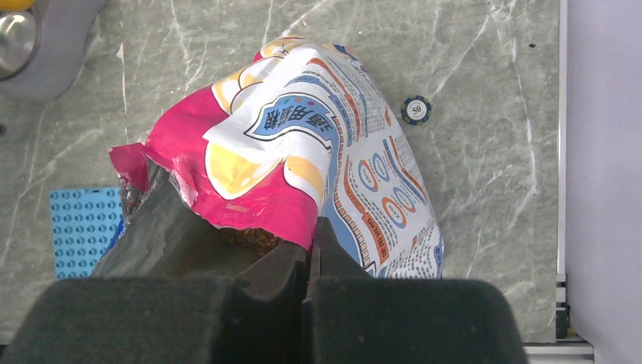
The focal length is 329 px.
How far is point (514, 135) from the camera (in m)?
0.444
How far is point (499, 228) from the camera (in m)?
0.450
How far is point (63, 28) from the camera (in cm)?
42.6
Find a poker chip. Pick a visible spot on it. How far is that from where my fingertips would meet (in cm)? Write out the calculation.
Where the fingertips would meet: pixel (314, 221), depth ≈ 14.9 cm
Poker chip: pixel (415, 109), depth ≈ 44.5 cm
Forward = object depth − fingertip depth = 44.5 − 14.9 = 29.6 cm
Right of the fingertips ≈ 12.7 cm
Down from the fingertips ≈ -11.5 cm
Straight-line distance = √(forward² + right² + down²) = √(29.6² + 12.7² + (-11.5)²) = 34.2 cm
